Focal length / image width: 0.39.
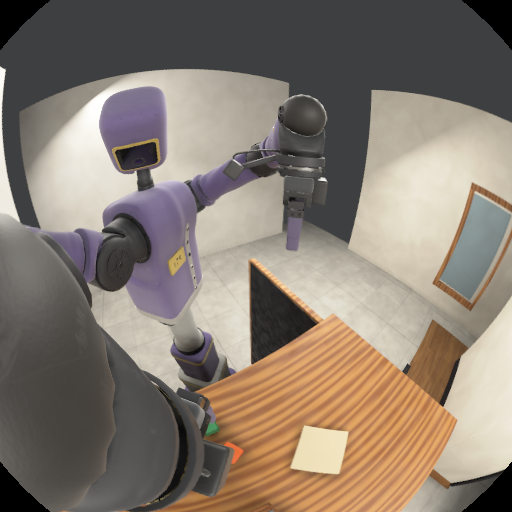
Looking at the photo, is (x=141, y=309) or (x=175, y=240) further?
(x=141, y=309)

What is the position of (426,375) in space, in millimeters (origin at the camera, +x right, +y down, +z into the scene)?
(1672, 1172, 1166)

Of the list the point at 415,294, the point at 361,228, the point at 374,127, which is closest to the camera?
the point at 374,127

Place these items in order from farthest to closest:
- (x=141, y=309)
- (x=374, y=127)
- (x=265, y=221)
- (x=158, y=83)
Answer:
(x=265, y=221)
(x=374, y=127)
(x=158, y=83)
(x=141, y=309)

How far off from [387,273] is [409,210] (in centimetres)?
102.3

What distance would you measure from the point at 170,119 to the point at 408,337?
11.833 feet

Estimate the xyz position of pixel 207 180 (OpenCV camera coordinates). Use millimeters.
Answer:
(-123, -191, 466)

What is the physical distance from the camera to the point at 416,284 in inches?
84.93

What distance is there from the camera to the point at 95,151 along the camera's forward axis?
1.419m

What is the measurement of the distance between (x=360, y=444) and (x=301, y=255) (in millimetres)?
2786

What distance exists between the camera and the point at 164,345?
1.624 meters

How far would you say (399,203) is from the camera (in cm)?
211.1

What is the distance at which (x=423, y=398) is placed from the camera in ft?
0.905

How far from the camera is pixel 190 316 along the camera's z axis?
22.64 inches

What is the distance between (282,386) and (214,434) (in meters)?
0.185

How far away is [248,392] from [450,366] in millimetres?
2427

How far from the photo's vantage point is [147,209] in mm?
305

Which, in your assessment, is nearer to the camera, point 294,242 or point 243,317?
point 294,242

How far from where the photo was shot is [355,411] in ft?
0.988

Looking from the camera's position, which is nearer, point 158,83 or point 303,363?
point 303,363

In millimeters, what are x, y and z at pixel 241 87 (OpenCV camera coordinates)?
(-187, -2174, 1900)

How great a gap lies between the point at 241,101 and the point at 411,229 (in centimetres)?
280.3

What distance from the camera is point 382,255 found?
101.69 inches
